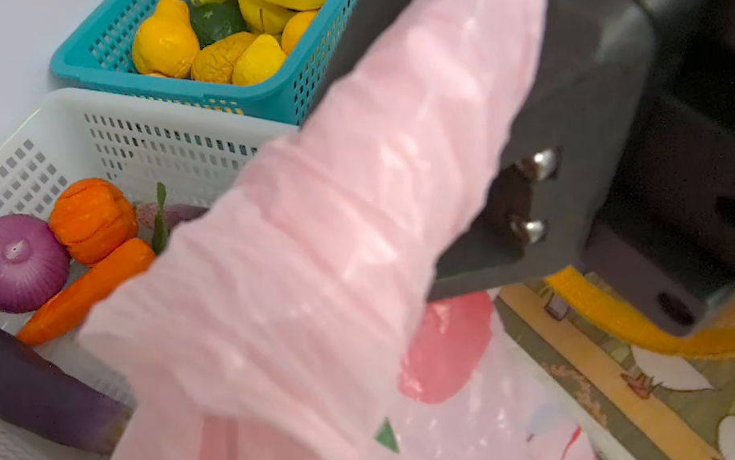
Input: what depth is point (640, 184) at
(1) 20.5 centimeters
(2) 11.5 centimeters
Output: 2
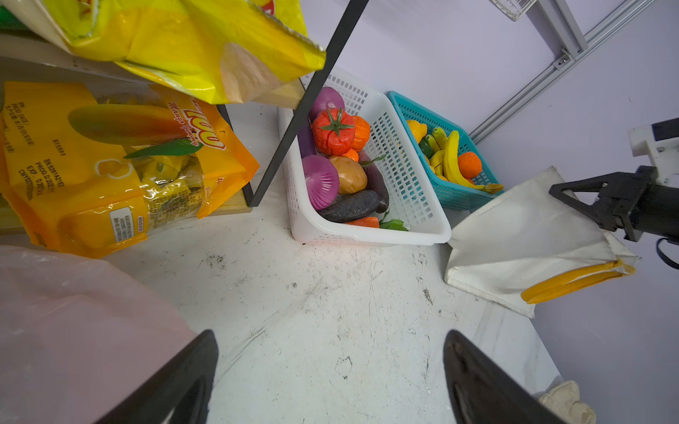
Input: what depth is the orange packet located at (110, 165) at
(1) 35.4 centimeters
(2) 20.3 centimeters
Output: 2
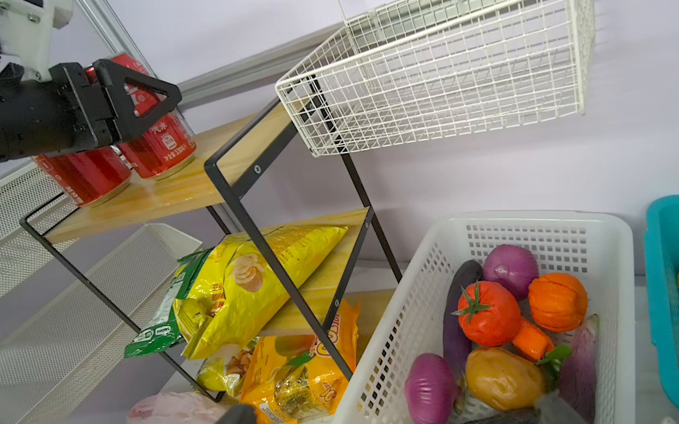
Input: what depth is the red cola can located at (160, 144) at
(1) 12.3 centimeters
(2) 41.1 centimeters
(3) 18.4 centimeters
(4) 27.5 centimeters
Output: 2
